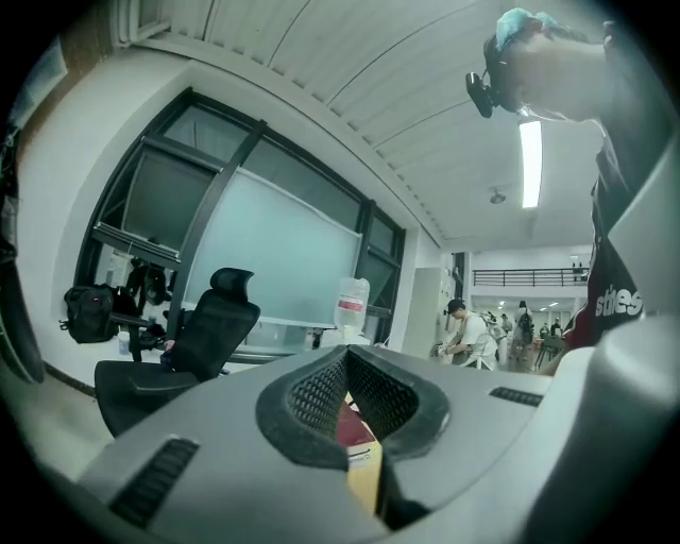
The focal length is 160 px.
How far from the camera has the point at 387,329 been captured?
2.459 meters

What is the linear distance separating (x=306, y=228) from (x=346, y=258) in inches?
25.51

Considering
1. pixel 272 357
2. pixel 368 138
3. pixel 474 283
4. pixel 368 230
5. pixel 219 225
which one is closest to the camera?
pixel 219 225

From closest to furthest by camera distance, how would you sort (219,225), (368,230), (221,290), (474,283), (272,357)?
(221,290), (219,225), (272,357), (368,230), (474,283)

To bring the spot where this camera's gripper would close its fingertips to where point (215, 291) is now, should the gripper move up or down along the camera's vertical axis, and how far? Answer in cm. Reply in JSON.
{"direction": "down", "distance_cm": 10.8}

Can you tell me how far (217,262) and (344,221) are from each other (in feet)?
5.207

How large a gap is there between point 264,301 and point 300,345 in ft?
2.442

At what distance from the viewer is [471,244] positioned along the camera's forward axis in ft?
9.324

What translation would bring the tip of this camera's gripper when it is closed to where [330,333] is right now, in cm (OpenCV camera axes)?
(-10.4, 49.1, 113.1)

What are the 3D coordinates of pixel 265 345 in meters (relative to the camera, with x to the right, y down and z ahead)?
(-0.803, 0.821, 1.452)

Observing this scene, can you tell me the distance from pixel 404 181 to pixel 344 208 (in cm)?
98.6

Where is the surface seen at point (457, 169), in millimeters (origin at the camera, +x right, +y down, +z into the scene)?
(1453, -1235, 1573)

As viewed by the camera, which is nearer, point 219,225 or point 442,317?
point 219,225

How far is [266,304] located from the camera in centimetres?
136.8

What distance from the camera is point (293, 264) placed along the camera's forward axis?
1.556 meters

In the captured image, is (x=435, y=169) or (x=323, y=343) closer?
(x=323, y=343)

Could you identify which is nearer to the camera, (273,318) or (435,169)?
(273,318)

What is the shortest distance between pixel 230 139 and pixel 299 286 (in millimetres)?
1703

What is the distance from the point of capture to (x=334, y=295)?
188.0 cm

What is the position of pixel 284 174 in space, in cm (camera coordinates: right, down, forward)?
(-64.8, -102.0, 156.3)

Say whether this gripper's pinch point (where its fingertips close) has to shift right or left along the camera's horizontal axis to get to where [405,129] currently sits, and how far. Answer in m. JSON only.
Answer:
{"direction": "right", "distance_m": 0.661}

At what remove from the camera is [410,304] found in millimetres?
2330

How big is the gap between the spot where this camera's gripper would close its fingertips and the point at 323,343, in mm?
1314

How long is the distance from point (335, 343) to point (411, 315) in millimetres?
1568

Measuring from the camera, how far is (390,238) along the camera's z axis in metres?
2.845

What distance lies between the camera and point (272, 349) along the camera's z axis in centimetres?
148.4

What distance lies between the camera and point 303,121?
1.218 metres
